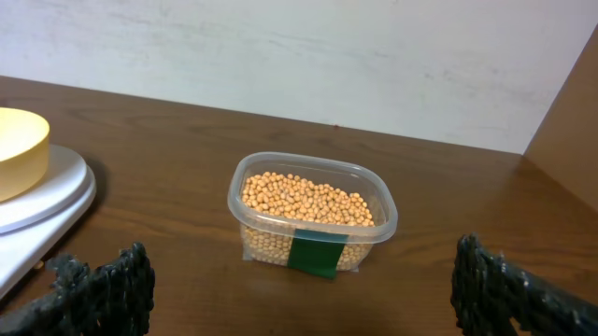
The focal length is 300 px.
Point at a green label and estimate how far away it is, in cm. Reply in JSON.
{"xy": [314, 256], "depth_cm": 27.6}
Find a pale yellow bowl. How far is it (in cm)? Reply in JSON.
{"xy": [23, 126], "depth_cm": 29.5}
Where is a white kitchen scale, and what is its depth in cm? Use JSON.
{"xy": [40, 214], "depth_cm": 26.3}
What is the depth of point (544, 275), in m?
0.340
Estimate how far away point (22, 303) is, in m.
0.231
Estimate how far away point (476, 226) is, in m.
0.400
